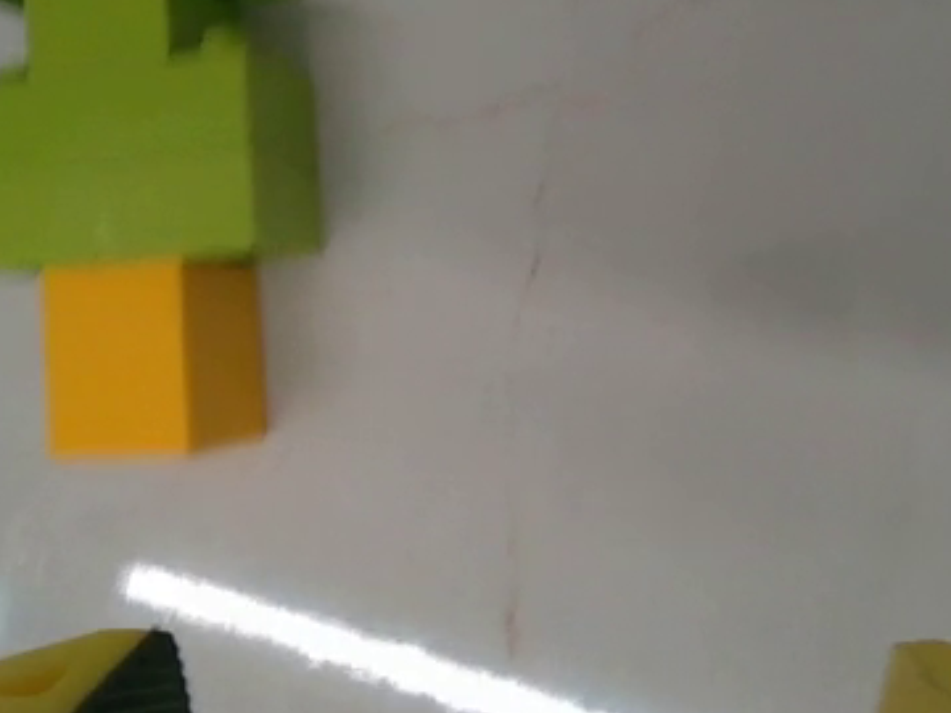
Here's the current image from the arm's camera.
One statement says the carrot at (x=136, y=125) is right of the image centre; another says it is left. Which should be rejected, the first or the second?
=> The first.
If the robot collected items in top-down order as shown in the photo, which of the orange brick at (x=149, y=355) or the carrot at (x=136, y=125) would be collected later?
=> The orange brick.
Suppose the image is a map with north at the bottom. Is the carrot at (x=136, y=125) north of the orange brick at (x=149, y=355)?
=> No.
